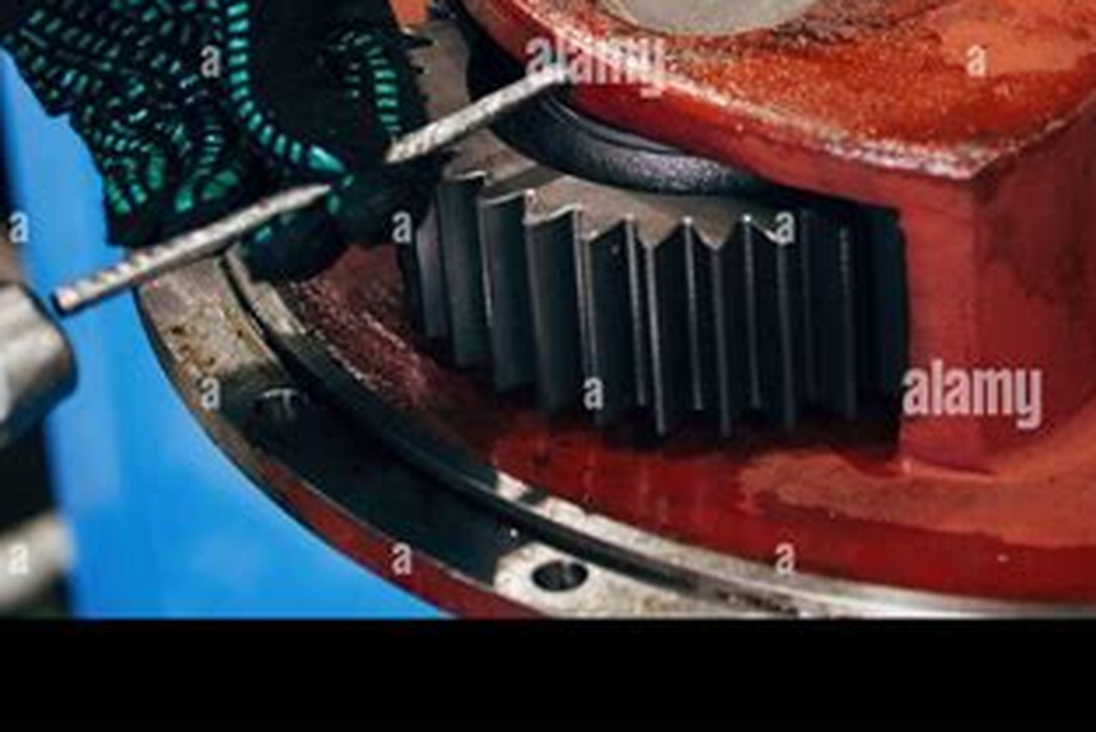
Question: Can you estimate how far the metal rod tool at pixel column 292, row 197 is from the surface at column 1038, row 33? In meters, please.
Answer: 0.220 meters

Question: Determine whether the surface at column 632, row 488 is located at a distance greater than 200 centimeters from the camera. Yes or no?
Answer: No

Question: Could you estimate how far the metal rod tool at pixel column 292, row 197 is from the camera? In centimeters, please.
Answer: 118.2 centimeters

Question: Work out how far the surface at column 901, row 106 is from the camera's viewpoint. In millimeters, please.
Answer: 1169 millimeters

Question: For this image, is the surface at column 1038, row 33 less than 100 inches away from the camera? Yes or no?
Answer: Yes

